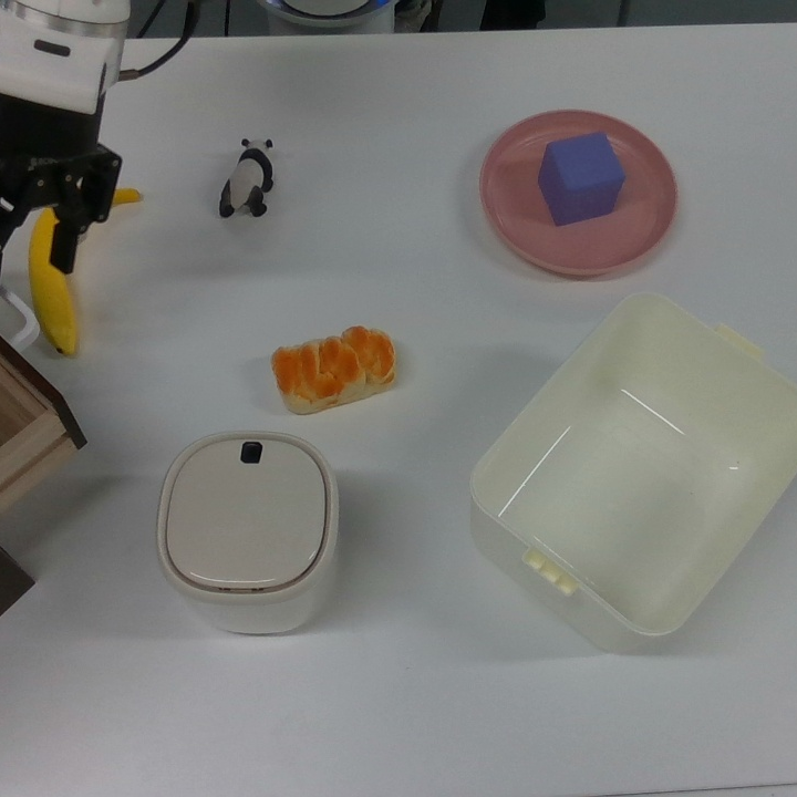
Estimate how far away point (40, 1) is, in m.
0.625
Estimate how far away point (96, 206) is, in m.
0.789
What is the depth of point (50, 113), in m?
0.673
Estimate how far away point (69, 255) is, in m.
0.796
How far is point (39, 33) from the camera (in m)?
0.627
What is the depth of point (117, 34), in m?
0.666
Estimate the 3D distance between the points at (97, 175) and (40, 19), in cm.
16.4
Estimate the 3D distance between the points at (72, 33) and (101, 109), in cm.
7.3
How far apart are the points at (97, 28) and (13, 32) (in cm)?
5.4
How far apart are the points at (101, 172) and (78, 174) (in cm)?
2.4
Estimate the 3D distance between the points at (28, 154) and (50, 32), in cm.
10.1
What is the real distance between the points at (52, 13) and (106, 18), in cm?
3.6
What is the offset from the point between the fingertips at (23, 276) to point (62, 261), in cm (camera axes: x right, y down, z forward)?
2.4, -1.4, 1.9
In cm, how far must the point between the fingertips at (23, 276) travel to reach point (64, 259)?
3.5
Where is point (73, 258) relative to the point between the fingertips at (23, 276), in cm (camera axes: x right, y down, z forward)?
3.3, -1.7, 1.9
